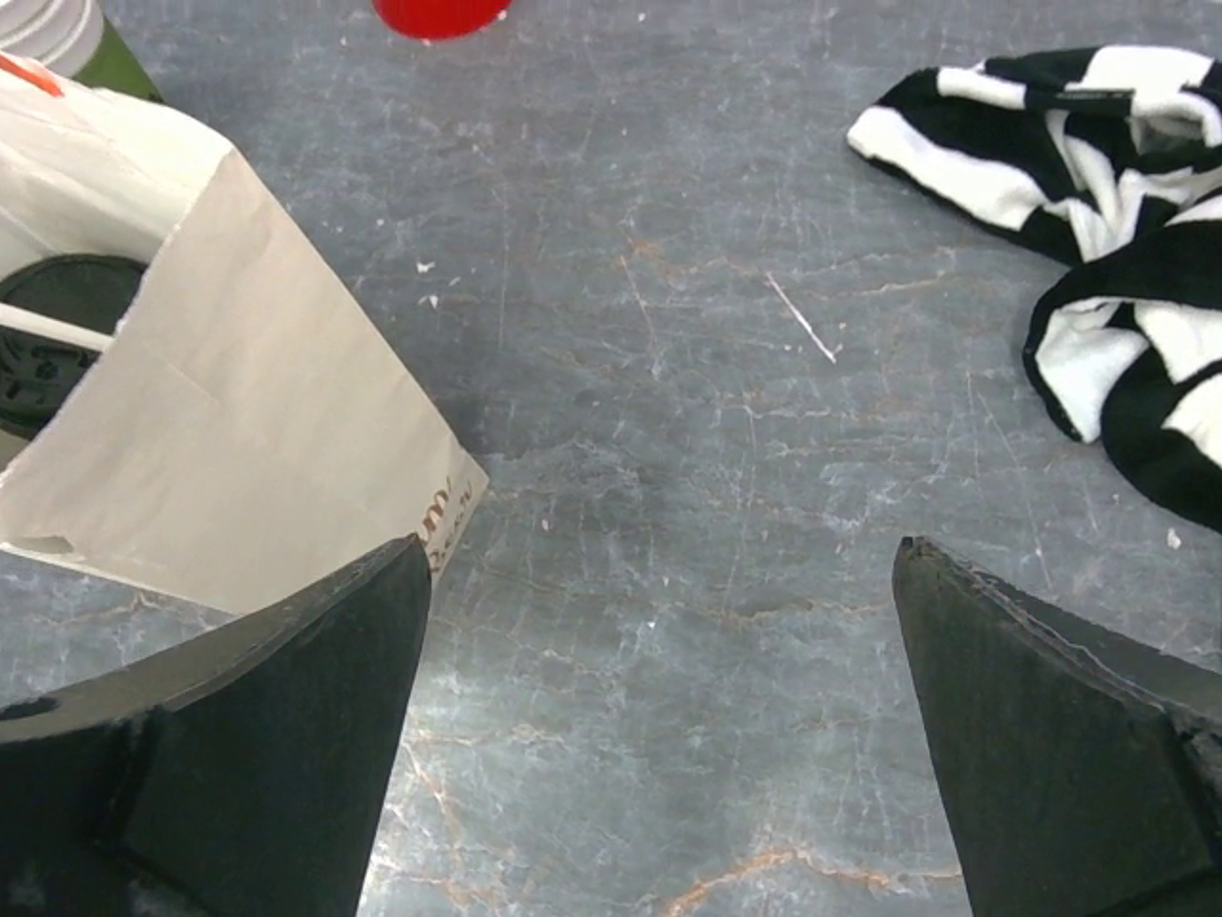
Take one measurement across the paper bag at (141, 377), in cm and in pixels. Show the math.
Actual size ≈ 11.9 cm
Endpoints: (90, 572), (207, 129)
Size in the image = √((207 − 90)² + (572 − 129)²) = 458 px
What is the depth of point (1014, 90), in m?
0.460
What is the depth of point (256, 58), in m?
0.568
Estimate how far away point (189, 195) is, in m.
0.253
